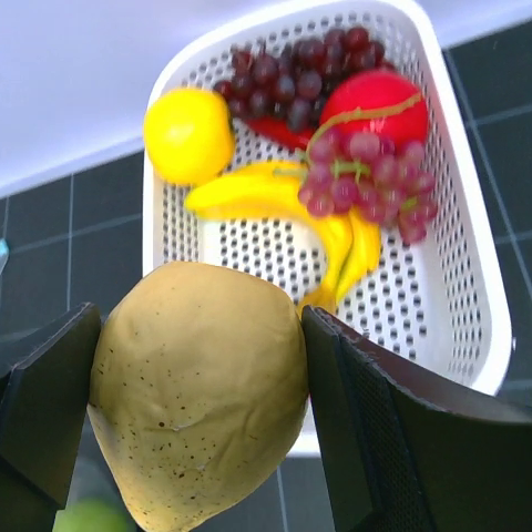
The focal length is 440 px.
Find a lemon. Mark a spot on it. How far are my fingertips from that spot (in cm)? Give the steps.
Where the fingertips would meet: pixel (199, 318), depth ≈ 14.9 cm
Lemon: pixel (190, 141), depth ≈ 33.9 cm
Ahead = object depth − fingertip depth = 33.9 − 14.9 = 19.0 cm
Right of the fingertips ≈ -1.1 cm
Down from the fingertips ≈ -11.5 cm
Distance = √(ahead² + right² + down²) = √(19.0² + (-1.1)² + (-11.5)²) = 22.2 cm
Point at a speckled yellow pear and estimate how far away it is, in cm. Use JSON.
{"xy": [197, 403], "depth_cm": 11.2}
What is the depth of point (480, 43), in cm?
39.0
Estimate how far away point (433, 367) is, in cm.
32.4
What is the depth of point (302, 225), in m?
0.398
